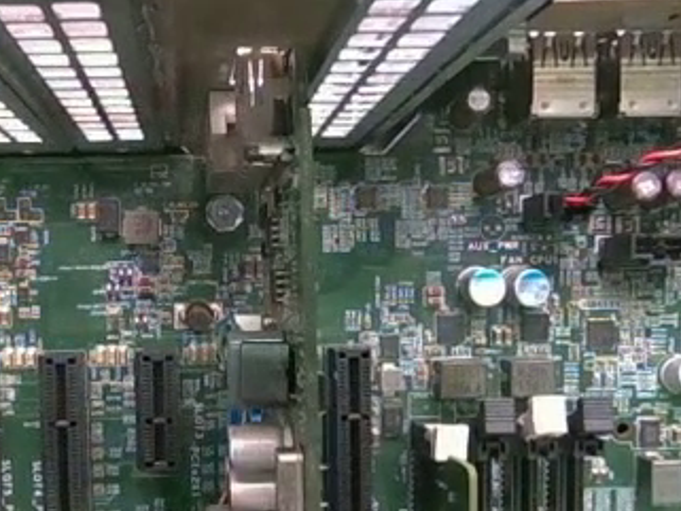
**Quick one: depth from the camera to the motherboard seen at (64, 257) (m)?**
0.177

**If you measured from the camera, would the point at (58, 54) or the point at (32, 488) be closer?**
point at (58, 54)

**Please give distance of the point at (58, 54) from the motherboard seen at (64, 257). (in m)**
0.079

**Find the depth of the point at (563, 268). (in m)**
0.195

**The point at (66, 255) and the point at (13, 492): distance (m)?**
0.054

